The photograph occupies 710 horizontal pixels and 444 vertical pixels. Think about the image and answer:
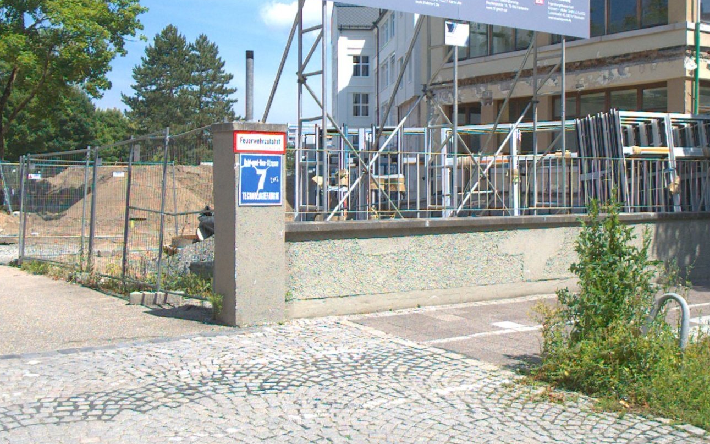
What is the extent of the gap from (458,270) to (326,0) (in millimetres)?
3395

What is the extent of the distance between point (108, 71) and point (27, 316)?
23509 millimetres

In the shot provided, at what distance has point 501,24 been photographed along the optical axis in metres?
11.6

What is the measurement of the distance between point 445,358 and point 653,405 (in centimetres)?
187

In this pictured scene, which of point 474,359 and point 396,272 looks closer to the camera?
point 474,359

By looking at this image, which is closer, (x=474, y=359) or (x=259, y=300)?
(x=474, y=359)

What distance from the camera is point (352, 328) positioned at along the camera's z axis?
8963 mm

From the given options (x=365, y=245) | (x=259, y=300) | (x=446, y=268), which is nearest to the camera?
(x=259, y=300)

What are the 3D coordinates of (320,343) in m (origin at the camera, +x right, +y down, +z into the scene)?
(-0.31, 1.05, 8.10)

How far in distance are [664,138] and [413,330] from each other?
7935mm

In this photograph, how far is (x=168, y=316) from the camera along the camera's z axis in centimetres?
956

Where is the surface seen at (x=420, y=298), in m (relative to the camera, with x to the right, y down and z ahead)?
(0.76, 0.84, 10.30)

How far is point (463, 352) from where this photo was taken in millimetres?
7967

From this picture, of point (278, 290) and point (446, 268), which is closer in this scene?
point (278, 290)

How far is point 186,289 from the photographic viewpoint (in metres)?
11.3

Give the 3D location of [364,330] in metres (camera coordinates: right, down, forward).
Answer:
(0.10, 1.04, 8.96)

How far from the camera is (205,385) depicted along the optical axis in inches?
265

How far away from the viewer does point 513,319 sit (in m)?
9.64

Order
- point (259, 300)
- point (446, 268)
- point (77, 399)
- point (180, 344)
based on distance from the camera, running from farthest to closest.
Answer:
point (446, 268)
point (259, 300)
point (180, 344)
point (77, 399)

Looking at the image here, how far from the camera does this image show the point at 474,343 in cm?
840

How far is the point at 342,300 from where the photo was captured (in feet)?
31.8

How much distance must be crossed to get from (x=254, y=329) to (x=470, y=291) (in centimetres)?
307

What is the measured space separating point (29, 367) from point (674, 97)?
25010 mm
